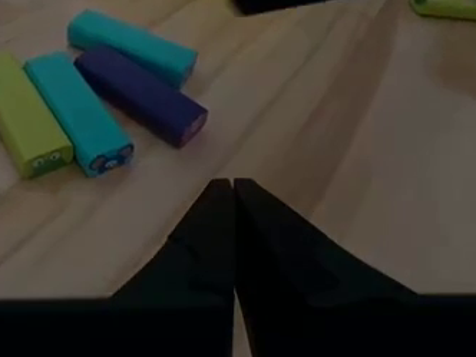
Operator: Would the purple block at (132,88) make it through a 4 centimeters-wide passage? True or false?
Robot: True.
